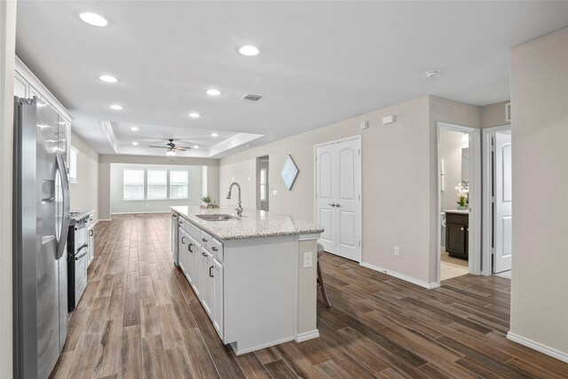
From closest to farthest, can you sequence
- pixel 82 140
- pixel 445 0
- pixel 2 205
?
1. pixel 2 205
2. pixel 445 0
3. pixel 82 140

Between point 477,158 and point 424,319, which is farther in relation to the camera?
point 477,158

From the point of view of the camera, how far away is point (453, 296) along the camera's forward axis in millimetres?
3350

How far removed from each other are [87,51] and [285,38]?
1641 mm

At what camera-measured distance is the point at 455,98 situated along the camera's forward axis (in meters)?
3.72

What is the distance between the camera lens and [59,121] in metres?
2.15

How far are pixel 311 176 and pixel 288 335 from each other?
12.6ft

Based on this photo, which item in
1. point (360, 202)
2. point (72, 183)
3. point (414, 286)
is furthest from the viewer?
point (72, 183)

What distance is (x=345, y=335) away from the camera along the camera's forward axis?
8.01 feet

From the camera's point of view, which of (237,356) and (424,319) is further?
(424,319)

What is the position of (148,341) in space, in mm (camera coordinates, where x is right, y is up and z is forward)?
(-1078, -1209, 2348)

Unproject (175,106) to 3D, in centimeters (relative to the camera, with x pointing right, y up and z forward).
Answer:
(-155, 118, 420)

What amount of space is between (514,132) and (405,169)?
5.01ft

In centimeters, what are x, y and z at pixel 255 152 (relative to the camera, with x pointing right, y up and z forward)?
(-84, 109, 858)

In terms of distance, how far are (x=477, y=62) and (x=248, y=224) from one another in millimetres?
2571

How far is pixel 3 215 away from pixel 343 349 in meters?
2.21

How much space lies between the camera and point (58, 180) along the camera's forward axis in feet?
6.26

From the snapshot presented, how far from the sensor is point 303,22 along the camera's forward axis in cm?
204

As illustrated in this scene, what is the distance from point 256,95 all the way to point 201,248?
6.55 feet

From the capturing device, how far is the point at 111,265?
4.55 metres

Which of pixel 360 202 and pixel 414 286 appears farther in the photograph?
pixel 360 202

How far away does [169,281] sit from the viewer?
3.81 m

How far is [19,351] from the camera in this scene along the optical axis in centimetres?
151
